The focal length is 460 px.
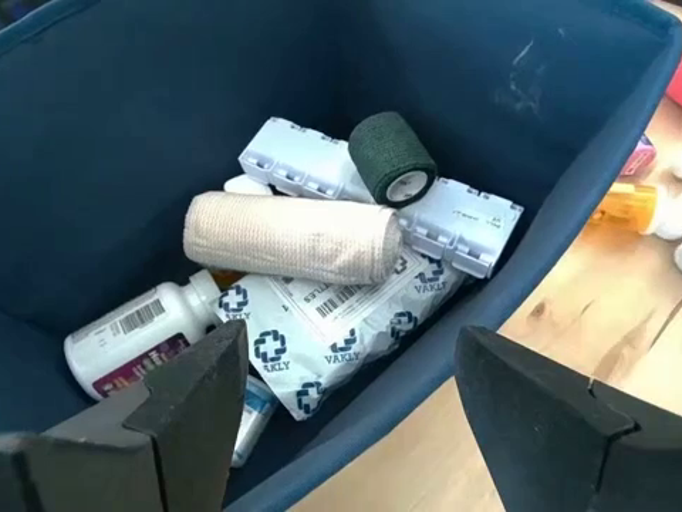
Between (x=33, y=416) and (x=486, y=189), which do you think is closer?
(x=33, y=416)

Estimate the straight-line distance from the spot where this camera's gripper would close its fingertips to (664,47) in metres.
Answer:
0.213

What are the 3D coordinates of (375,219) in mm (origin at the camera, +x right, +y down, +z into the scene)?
(22, -24, 306)

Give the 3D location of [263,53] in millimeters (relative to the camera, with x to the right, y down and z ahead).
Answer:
(-64, -165, 373)

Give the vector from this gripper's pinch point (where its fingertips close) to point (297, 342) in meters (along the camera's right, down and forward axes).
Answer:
(-0.034, 0.041, 0.214)

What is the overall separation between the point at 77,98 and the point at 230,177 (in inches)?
5.67

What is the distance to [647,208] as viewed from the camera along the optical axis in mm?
440

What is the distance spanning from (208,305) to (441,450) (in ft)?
0.733

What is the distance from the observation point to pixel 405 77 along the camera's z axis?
0.360 metres

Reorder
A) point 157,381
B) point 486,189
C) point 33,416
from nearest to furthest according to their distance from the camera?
point 157,381 → point 33,416 → point 486,189

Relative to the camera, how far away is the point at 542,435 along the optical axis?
73 mm

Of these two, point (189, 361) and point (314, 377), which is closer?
point (189, 361)

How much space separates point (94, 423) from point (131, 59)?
0.322 meters

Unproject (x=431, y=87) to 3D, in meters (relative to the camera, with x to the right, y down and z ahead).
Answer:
(0.066, -0.124, 0.346)

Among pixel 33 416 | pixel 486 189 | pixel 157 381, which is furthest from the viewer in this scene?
pixel 486 189

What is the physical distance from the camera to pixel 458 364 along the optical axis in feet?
0.344

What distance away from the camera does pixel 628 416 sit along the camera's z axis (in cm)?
6.5

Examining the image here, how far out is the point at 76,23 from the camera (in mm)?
283

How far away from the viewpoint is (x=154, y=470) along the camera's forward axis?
56 mm

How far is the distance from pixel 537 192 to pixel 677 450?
298 millimetres

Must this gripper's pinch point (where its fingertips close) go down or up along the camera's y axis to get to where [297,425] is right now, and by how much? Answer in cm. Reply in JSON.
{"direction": "down", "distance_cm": 10.7}

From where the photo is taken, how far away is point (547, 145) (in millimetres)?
300

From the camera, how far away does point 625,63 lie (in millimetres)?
239

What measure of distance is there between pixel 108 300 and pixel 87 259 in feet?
0.163

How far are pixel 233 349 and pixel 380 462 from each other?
0.321m

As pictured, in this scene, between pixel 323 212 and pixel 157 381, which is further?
pixel 323 212

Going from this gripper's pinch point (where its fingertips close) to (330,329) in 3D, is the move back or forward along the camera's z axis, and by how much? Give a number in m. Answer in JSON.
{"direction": "forward", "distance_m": 0.218}
